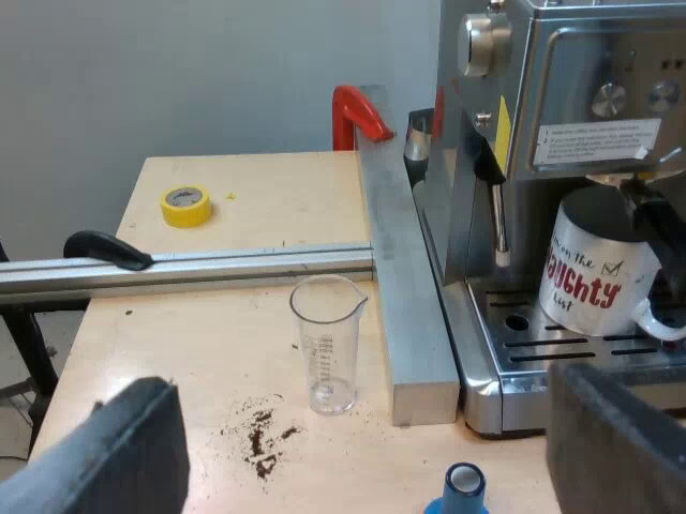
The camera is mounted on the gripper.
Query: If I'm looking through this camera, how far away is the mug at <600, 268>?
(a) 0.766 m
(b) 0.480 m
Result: b
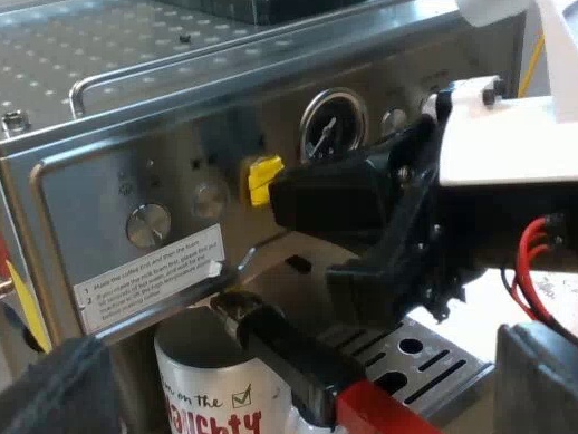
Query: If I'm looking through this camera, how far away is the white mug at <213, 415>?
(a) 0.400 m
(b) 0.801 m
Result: a
